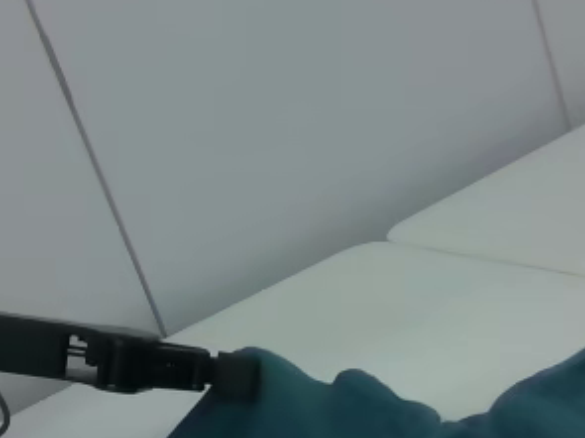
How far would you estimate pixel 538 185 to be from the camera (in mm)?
888

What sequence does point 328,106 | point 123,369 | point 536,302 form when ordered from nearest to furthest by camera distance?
point 123,369
point 536,302
point 328,106

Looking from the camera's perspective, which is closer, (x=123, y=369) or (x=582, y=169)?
(x=123, y=369)

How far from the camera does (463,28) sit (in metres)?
0.987

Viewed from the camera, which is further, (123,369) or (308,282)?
(308,282)

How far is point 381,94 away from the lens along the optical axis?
967 mm

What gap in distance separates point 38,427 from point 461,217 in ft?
1.110

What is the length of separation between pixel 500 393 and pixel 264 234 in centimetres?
37.7

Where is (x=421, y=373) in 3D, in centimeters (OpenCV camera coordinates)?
(7.0, 8.4, 64.9)

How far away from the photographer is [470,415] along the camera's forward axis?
58.2 cm

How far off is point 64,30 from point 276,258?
0.243 m

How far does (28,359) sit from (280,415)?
0.390 ft

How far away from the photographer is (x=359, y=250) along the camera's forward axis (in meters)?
0.898

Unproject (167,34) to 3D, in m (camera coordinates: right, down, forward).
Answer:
(-0.091, -0.134, 0.883)

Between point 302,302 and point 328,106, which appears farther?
point 328,106

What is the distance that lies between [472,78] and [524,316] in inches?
14.49

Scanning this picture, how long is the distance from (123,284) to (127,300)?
13mm

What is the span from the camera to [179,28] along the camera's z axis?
0.887 meters

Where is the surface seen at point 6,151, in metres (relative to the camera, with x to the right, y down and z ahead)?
(-0.201, -0.048, 0.843)

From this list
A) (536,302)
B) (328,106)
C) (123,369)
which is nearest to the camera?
(123,369)

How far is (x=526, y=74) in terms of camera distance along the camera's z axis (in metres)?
1.019

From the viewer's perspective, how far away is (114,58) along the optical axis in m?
0.869

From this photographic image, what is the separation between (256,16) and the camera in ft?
2.989
